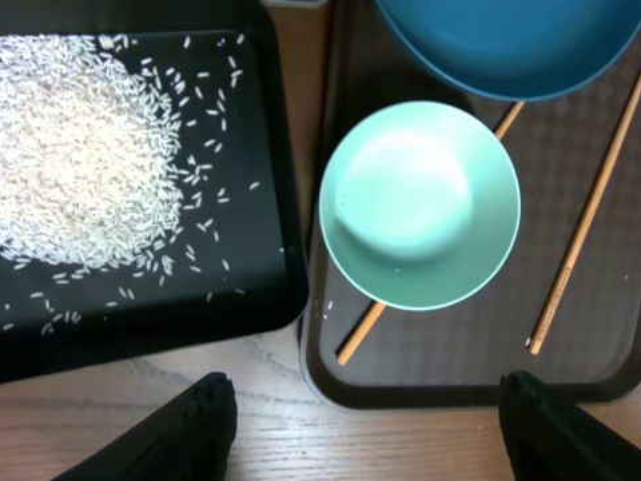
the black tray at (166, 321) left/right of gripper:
left
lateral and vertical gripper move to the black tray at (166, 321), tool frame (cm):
left by 12 / down by 9
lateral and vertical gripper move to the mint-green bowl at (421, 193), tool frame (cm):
right by 4 / down by 3
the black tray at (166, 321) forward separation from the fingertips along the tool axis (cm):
15
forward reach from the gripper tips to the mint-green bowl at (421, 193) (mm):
208
